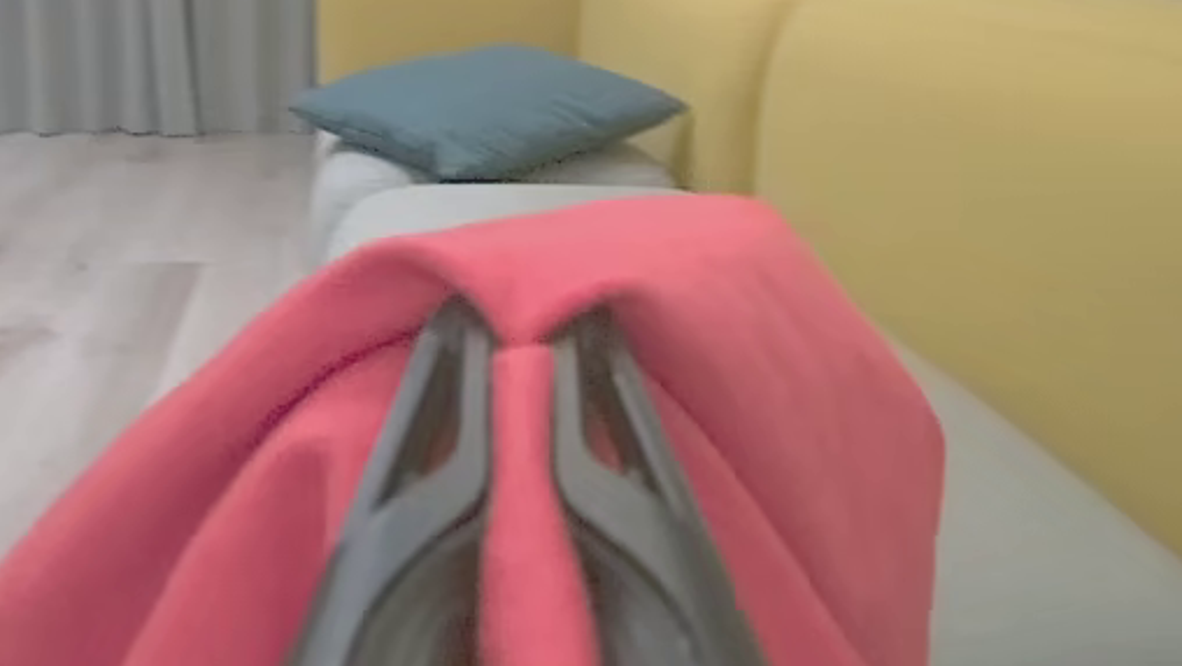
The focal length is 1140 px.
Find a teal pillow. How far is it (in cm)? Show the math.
Location: (485, 115)
Opposite edges: (341, 139), (651, 87)
Span in the image = √((651 − 341)² + (139 − 87)²) = 314 px
Actual span ≈ 50.1 cm
Distance from the camera = focal length × actual span / span in the image = 1140 × 50.1 / 314 = 181.9 cm
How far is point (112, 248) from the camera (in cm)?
245.1
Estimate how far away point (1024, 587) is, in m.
0.679
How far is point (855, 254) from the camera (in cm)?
131.1
